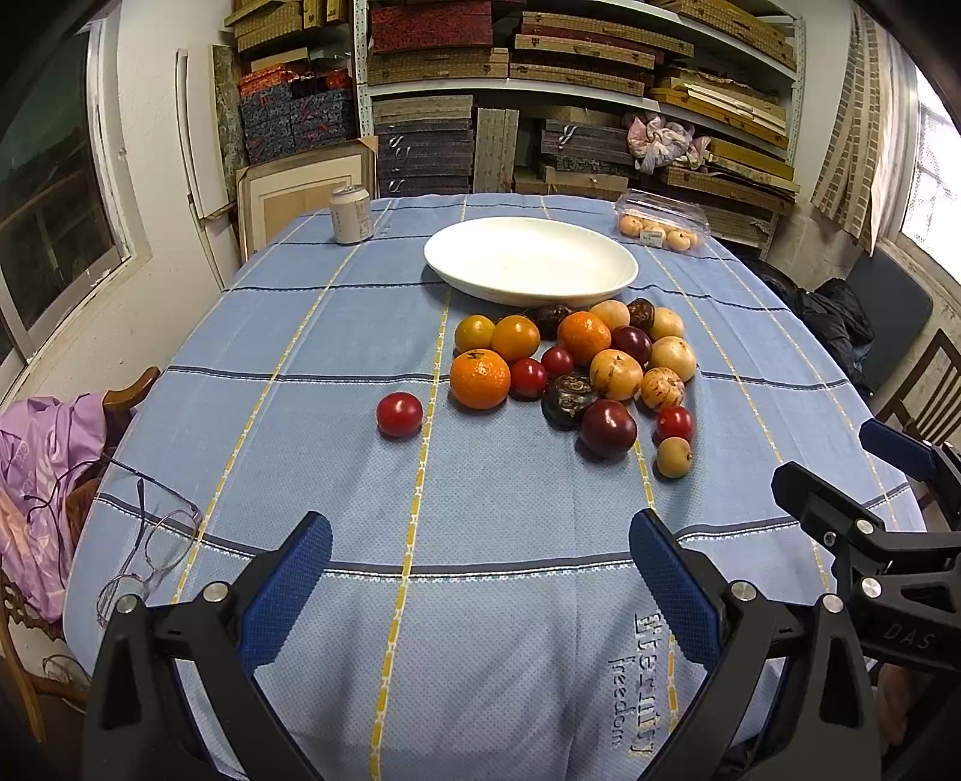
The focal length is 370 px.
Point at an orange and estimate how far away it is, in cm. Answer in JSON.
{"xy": [478, 372], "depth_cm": 26.6}
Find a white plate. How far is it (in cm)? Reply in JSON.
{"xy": [515, 261], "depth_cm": 45.3}
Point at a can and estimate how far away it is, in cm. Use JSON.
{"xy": [352, 220], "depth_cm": 49.2}
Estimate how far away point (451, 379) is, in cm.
27.4
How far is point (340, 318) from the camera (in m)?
0.372
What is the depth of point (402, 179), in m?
1.287
